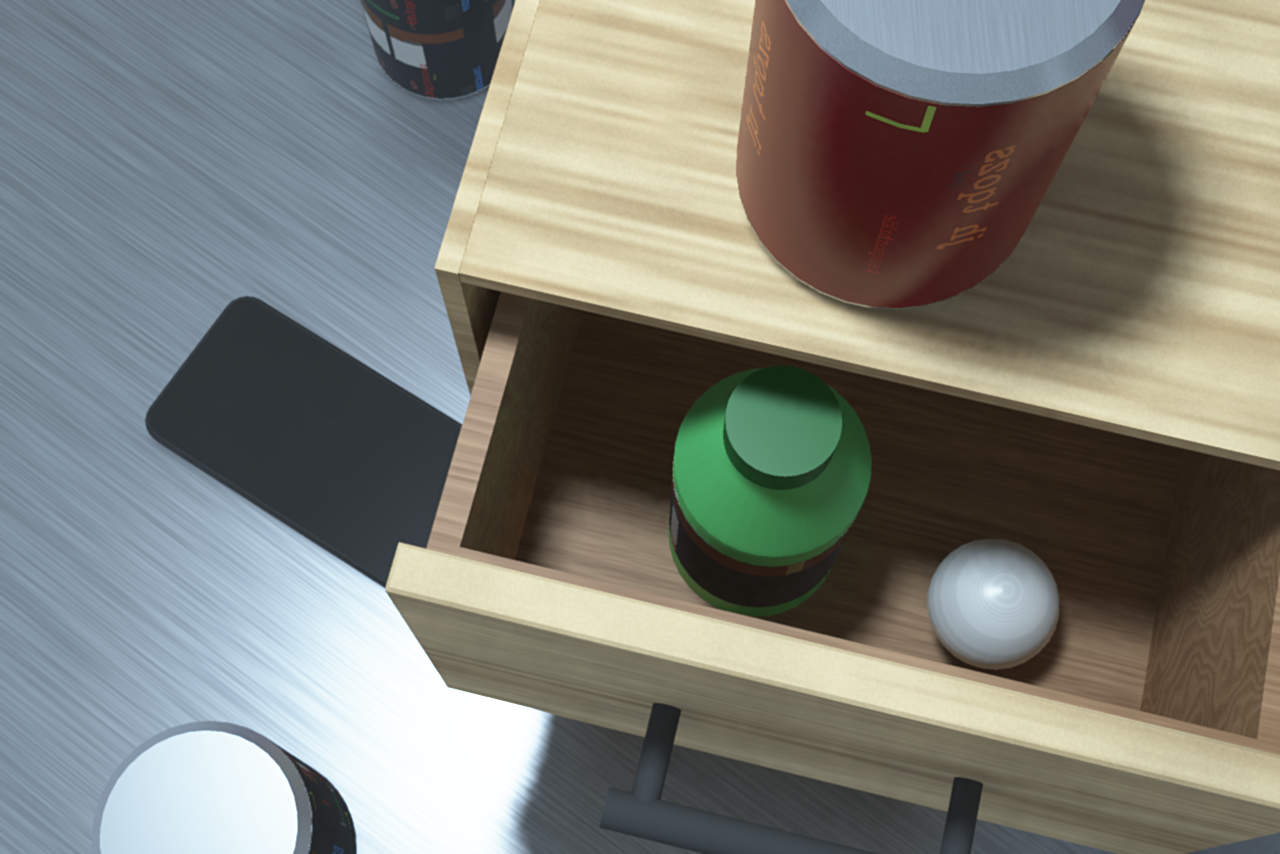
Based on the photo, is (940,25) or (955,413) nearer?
(940,25)

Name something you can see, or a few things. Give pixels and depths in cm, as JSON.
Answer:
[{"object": "bottle", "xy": [765, 489], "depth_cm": 45.4}]

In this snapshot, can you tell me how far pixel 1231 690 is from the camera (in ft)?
1.482

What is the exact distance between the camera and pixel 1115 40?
1.049ft

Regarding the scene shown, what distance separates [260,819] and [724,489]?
224 mm

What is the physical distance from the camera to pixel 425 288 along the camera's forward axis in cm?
75.7

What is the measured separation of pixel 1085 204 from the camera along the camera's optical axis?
0.426 m

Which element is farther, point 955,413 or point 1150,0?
point 955,413

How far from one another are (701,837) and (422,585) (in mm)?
109

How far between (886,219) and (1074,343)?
0.247 feet

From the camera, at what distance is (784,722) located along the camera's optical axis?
0.445 metres

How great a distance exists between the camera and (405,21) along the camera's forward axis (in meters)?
0.719

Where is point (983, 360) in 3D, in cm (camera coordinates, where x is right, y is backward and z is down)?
(8.2, -41.4, -1.6)

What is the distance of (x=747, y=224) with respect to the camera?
424mm

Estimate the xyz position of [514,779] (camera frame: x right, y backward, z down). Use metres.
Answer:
(-0.050, -0.693, 0.142)

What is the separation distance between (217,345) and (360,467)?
0.276ft

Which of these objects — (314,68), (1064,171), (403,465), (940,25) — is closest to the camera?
(940,25)

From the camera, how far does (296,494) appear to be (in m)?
0.720
